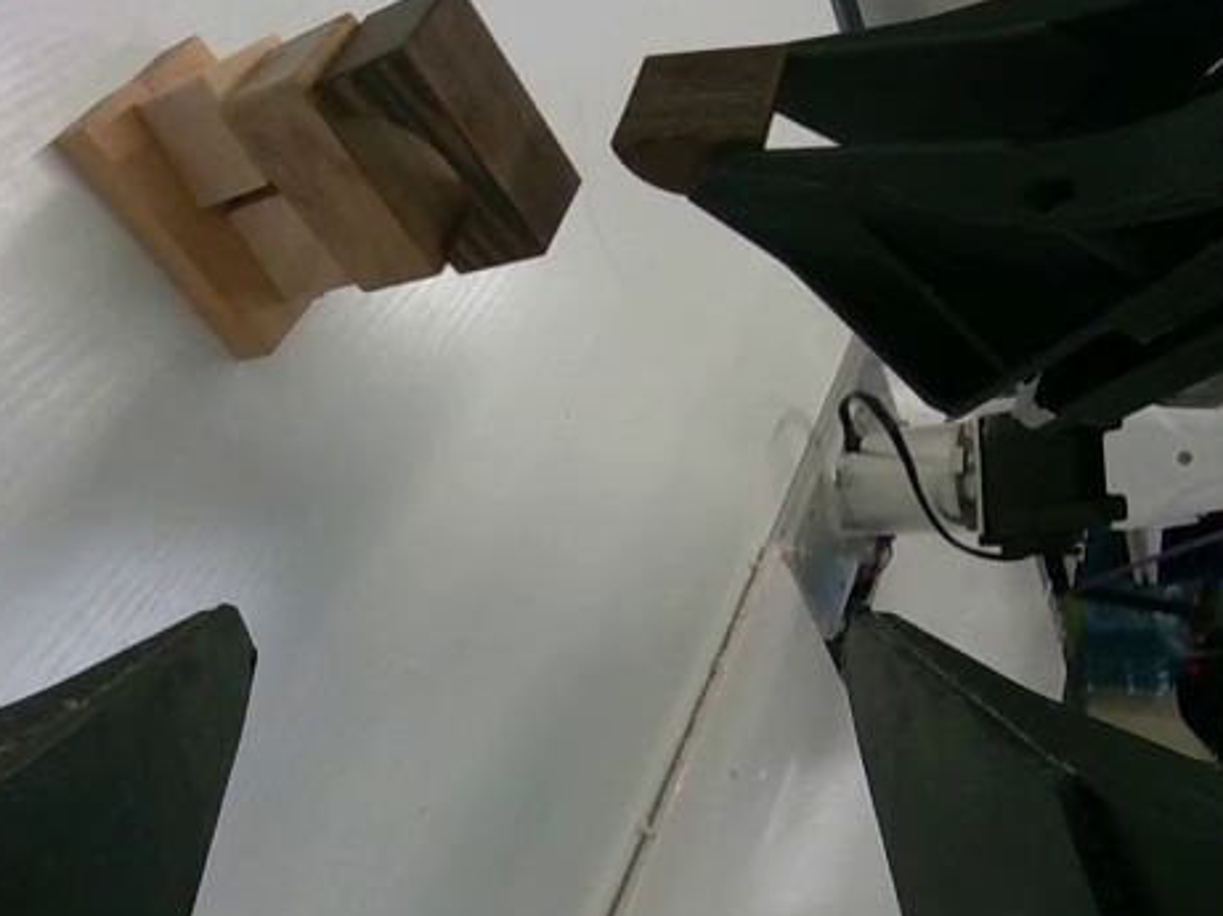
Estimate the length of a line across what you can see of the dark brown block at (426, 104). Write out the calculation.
Physical size ≈ 6.5 cm
Opposite edges: (371, 15), (523, 258)
Size in pixels = sqrt((523 - 371)^2 + (258 - 15)^2) = 287 px
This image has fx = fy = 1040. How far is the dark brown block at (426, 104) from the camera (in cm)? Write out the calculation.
Distance = focal length * physical size / size in pixels = 1040 * 6.5 / 287 = 23.6 cm
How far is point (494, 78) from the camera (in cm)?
24.4
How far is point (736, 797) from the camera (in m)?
0.523
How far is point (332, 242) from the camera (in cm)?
27.1
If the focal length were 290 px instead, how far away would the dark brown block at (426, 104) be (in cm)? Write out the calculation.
Distance = focal length * physical size / size in pixels = 290 * 6.5 / 287 = 6.6 cm
